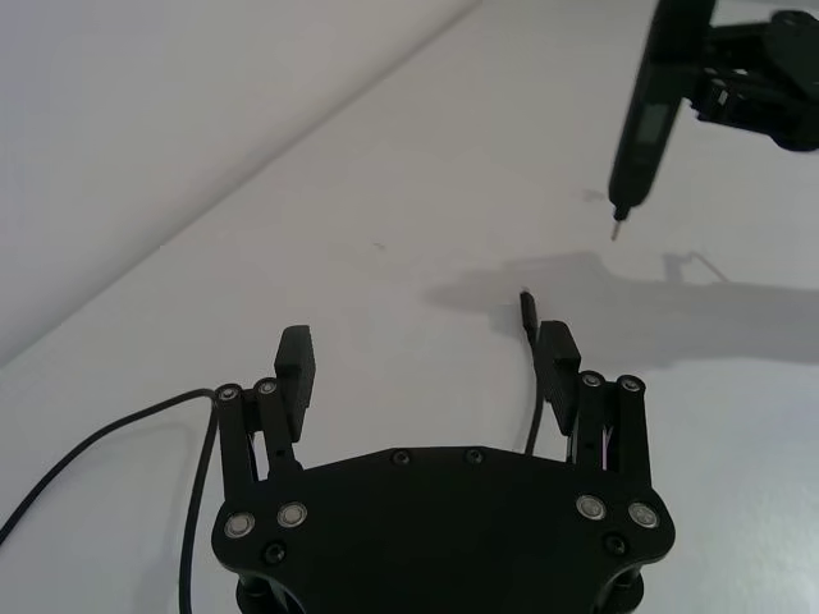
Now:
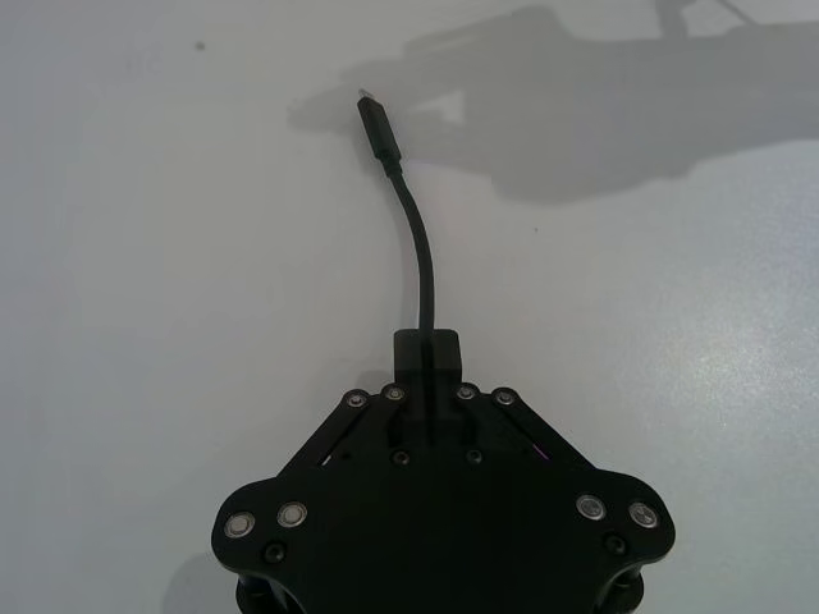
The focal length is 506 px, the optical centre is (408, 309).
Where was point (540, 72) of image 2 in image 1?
[586, 295]
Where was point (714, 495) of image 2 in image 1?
[672, 583]
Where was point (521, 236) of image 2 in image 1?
hidden
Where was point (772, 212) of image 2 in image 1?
[729, 405]
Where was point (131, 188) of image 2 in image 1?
[321, 336]
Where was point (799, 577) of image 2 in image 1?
out of view
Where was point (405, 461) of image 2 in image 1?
on the gripper
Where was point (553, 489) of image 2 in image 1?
on the gripper
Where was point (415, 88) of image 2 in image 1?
[504, 296]
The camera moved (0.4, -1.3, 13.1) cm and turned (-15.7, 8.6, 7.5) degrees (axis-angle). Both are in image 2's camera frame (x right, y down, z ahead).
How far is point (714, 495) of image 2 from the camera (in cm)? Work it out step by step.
In image 1: (672, 583)
Lens distortion: small
Corrected for the turn = (672, 583) rotated by (15.7, -8.6, -7.5) degrees = (583, 387)
Shift in x = 583 − 714 = -131 px
Pixels from centre = 583 − 408 = 175 px
Depth = (focal length × move right − pixels from centre × move ahead) / shift = (506 × 0.4 − 175 × 13.1) / (-131) = (202.4 − 2292.5) / (-131) = -2090.1 / (-131) = 16.0 cm
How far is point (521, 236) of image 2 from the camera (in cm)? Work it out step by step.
In image 1: hidden, so can't triangulate
Estimated depth ≈ 20.3 cm
